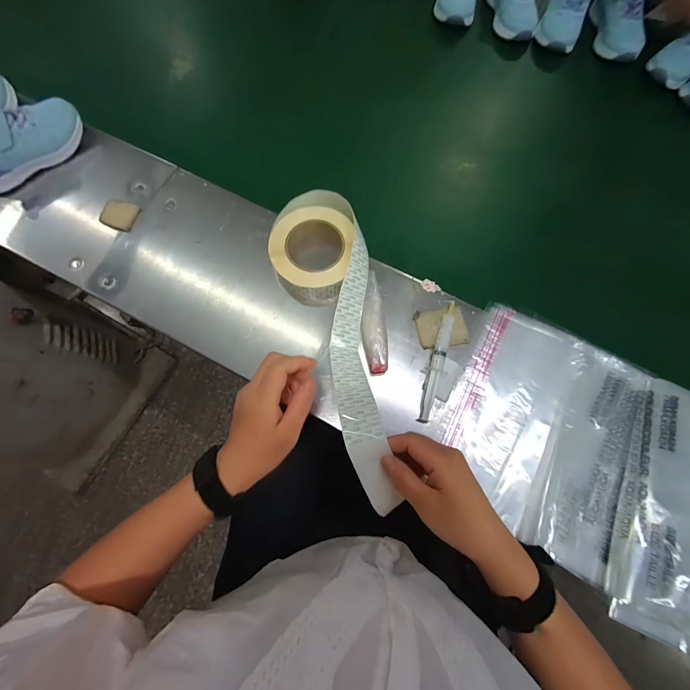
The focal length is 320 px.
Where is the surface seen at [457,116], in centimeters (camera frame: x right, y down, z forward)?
(24.7, -50.1, 70.9)

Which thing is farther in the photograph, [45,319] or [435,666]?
[45,319]

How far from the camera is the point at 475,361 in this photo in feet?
1.411

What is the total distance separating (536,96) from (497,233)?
0.827 ft

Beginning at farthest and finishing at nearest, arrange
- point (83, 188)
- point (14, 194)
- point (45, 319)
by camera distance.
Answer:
1. point (45, 319)
2. point (83, 188)
3. point (14, 194)

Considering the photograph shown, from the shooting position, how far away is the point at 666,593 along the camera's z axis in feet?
1.088

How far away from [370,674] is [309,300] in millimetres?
380

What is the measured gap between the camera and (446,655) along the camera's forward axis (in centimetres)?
21.4

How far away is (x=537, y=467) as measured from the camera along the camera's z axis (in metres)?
0.391

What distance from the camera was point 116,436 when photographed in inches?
42.07

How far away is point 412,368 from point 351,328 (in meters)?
0.100

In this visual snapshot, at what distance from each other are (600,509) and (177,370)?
1178 millimetres

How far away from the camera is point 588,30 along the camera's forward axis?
63.3 cm

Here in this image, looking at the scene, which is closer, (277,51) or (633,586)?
(633,586)

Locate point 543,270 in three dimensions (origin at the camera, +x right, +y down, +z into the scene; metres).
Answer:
(0.393, -0.146, 0.638)

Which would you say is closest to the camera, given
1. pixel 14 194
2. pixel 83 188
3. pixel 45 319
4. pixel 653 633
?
pixel 653 633

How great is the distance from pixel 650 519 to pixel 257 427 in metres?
0.434

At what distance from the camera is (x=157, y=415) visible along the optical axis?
111.1 centimetres

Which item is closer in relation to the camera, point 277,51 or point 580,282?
point 580,282

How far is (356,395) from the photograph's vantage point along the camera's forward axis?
0.345 m

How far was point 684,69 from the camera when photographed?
0.584 metres

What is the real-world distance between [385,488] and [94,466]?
1152 mm

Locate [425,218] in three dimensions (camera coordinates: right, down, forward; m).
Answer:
(0.201, -0.317, 0.809)
